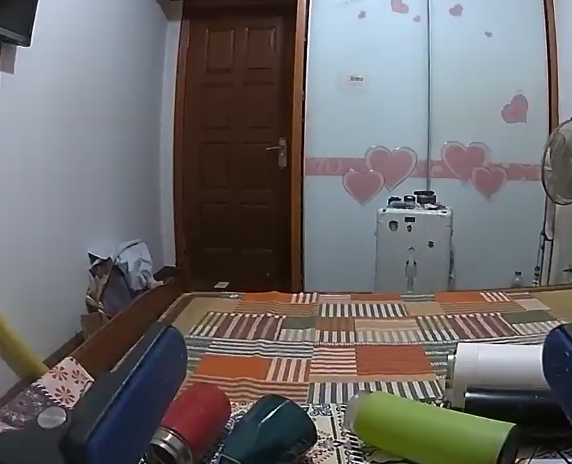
**Estimate, in the real 3D scene, the distance from the black flask seen at 512,405 to the white flask seen at 498,366. No need to be exact. Say it as you would aloud.**
seven centimetres

**How far do you reckon the surface at 21,134 is from the dark green cup seen at 269,440? No need to be exact. Say it as you would aloud.**
one hundred fifty-four centimetres

**Calculate the distance from the red flask seen at 189,426 to the lime green flask seen at 432,437. No need to be exact. Say it as you would aloud.**
twenty-three centimetres

**Which is more close to camera, the lime green flask seen at 432,437 or the surface at 487,158?**
the lime green flask seen at 432,437

**the depth at the surface at 359,97? No need to be exact. Say it as you would aloud.**
two hundred twenty-six centimetres

**Please tell me the depth of the red flask seen at 189,426 as seen from the camera. No need to be exact. Say it as you would aloud.**
thirty-nine centimetres

**Looking at this photo, what's the depth of the black flask seen at 512,405? No need to be exact. Say it as you would aloud.**
thirty-seven centimetres

